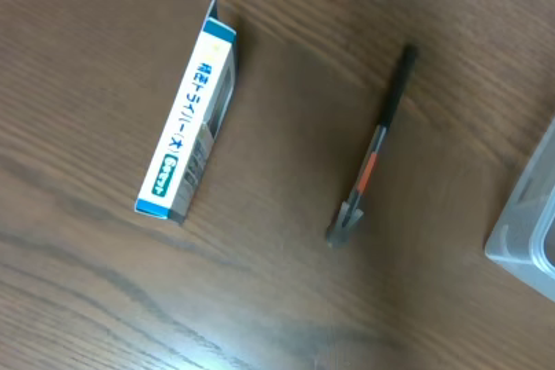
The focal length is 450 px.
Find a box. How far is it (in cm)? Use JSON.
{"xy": [179, 162], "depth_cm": 28.4}
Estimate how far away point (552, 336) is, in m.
0.40
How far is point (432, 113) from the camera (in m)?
0.39
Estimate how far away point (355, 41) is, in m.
0.38
